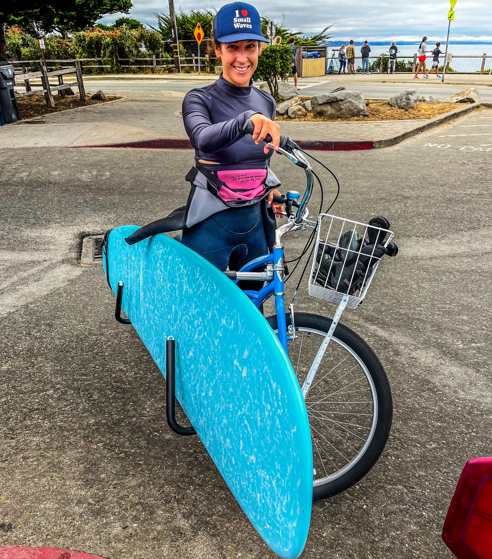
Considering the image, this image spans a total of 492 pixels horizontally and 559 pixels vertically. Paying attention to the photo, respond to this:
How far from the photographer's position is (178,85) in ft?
80.3

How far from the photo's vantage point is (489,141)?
10.3 meters

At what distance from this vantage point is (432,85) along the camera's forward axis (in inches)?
859

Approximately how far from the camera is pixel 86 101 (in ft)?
53.7

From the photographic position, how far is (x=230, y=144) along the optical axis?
2287 mm

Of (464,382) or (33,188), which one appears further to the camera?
(33,188)

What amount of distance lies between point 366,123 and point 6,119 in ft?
29.7

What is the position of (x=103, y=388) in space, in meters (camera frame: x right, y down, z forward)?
(-0.91, 0.70, 3.11)

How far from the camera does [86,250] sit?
5312mm

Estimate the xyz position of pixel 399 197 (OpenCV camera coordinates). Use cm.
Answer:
(218, -117, 692)

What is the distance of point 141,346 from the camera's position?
11.7ft

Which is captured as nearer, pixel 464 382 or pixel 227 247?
pixel 227 247

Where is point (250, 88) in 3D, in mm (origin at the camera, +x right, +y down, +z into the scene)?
(25, -975, 2492)

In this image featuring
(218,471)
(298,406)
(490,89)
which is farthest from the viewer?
(490,89)

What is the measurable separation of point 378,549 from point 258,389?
0.99 meters

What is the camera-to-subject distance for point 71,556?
6.63 feet

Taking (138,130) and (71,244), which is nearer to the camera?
(71,244)

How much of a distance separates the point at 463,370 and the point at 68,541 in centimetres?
258

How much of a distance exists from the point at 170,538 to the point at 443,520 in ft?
4.08

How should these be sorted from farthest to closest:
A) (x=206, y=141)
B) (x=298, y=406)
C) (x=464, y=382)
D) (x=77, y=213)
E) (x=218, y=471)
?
(x=77, y=213)
(x=464, y=382)
(x=218, y=471)
(x=206, y=141)
(x=298, y=406)

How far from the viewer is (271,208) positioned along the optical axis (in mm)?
2750

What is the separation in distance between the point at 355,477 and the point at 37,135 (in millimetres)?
10604

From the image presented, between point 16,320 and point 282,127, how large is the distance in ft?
29.6
